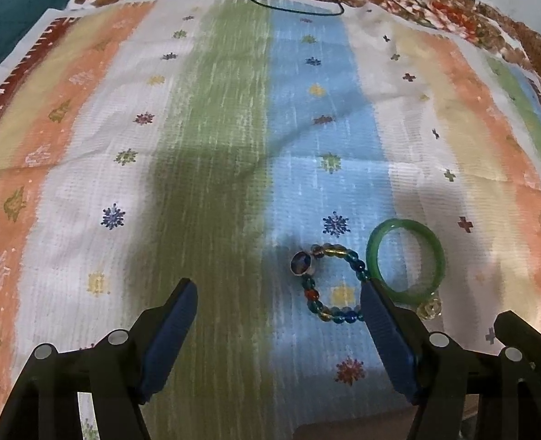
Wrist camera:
How much more distant than the surface at <182, 178> is the surface at <484, 153> (mm)? A rough figure will do. Return JSON.
Answer:
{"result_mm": 53}
distance camera the surface at <67, 66>
In mm, please. A rough figure will do. Return JSON.
Answer:
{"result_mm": 298}
The surface at <150, 72> and the surface at <498, 98>: distance (mm)? A rough figure will do. Return JSON.
Answer:
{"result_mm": 592}
the surface at <498, 98> further than 150 mm from cam
Return JSON.
Answer:
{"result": true}
what depth is the surface at <276, 254> at
In mm, please. A rough figure will do. Return JSON.
Answer:
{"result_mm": 212}
The surface at <182, 178> is how far from the surface at <130, 235> (mm)? A rough figure will do. Return JSON.
Answer:
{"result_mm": 66}
How far away does the surface at <150, 72> sit from the point where this was shot (mm)? A rough figure will do. Return JSON.
Answer:
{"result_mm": 291}
